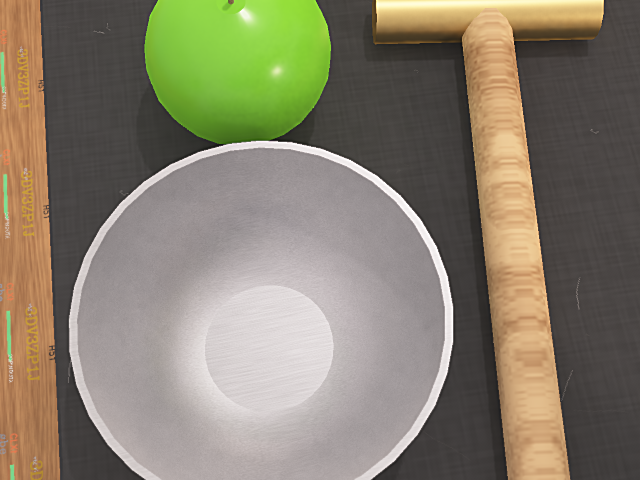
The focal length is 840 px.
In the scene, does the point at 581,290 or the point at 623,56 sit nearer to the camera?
the point at 581,290

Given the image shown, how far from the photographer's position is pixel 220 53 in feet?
1.116

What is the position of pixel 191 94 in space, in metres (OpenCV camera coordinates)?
(-0.054, -0.061, 0.350)

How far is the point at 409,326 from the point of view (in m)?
0.348

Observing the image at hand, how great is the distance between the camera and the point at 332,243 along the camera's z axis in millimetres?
371

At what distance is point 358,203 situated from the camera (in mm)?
352

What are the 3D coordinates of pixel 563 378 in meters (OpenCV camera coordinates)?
(0.108, 0.061, 0.370)

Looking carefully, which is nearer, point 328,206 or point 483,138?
point 328,206

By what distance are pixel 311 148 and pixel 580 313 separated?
0.481 feet

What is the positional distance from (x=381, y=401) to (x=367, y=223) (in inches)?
2.93

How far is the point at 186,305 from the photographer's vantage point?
371mm

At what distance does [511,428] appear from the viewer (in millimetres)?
343

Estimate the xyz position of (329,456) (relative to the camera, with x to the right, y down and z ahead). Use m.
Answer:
(0.004, 0.087, 0.336)

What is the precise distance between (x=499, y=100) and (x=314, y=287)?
12.2 cm

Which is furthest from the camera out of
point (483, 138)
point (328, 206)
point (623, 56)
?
point (623, 56)

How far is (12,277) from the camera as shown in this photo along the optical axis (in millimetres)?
1197

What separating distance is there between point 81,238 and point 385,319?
0.480 feet

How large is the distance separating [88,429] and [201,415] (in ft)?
0.165

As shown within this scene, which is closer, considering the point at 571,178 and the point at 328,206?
the point at 328,206

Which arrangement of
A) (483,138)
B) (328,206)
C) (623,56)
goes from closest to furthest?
(328,206) → (483,138) → (623,56)

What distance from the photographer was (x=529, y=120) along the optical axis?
412 mm

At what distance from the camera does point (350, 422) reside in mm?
348

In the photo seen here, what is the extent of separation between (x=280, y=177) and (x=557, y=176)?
13.9 centimetres
